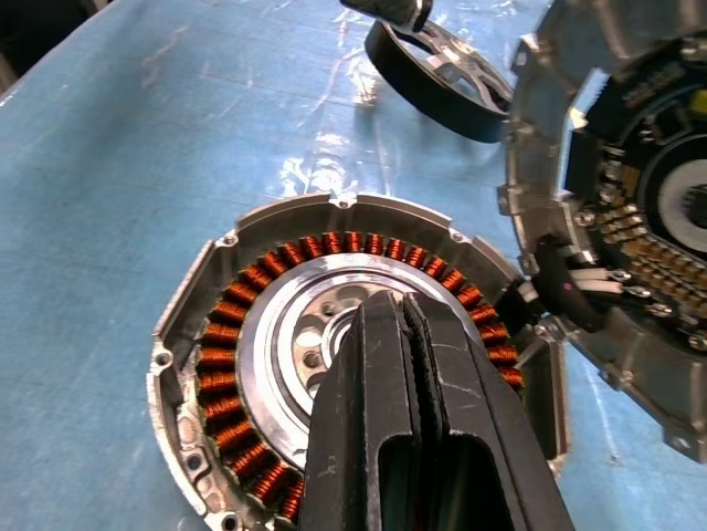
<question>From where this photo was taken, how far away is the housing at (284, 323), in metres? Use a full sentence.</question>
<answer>From the lens, the housing at (284, 323) is about 0.109 metres away.</answer>
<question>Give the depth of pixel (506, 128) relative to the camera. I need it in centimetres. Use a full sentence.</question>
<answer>In camera coordinates, pixel (506, 128) has a depth of 10.4 centimetres.</answer>
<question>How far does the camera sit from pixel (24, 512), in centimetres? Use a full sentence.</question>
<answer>The camera sees pixel (24, 512) at a depth of 9.4 centimetres.</answer>
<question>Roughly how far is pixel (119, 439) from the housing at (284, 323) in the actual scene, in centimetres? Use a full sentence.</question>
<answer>Between pixel (119, 439) and the housing at (284, 323), the distance is 4.9 centimetres.</answer>
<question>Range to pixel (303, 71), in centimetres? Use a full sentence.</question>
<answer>The range from the camera to pixel (303, 71) is 22.2 centimetres.</answer>
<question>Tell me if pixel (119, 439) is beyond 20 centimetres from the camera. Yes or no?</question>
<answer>No.</answer>
